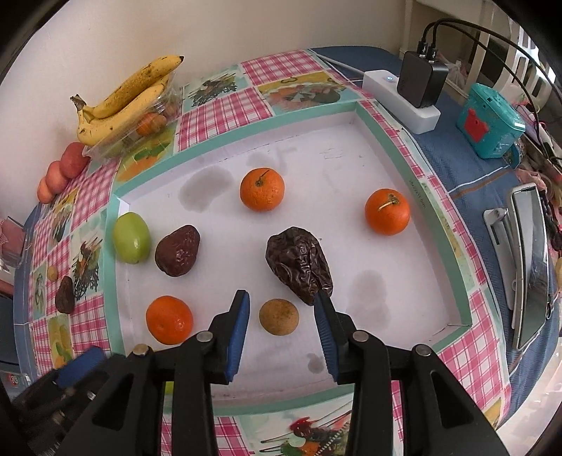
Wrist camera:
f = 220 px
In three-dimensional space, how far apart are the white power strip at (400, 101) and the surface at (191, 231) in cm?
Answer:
Approximately 27.2 cm.
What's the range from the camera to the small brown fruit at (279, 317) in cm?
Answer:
13.4 cm, roughly.
